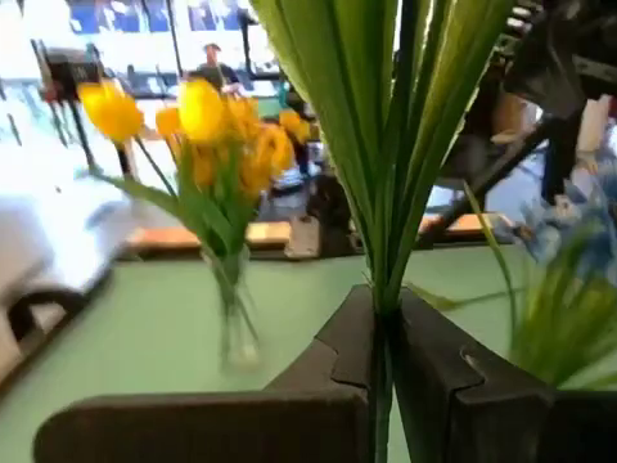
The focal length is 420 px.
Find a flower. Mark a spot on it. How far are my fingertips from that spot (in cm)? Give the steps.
Where the fingertips would meet: at (383, 308), depth: about 11.0 cm
Flower: at (116, 116), depth: about 29.5 cm
Ahead = object depth - fingertip depth = 29.5 - 11.0 = 18.5 cm
Right of the fingertips: about -17.4 cm
Down from the fingertips: about -10.4 cm
Straight-line distance = sqrt(ahead^2 + right^2 + down^2) = sqrt(18.5^2 + (-17.4)^2 + (-10.4)^2) = 27.4 cm
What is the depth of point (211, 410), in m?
0.035
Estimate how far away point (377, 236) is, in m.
0.091
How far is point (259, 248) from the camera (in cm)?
72.8
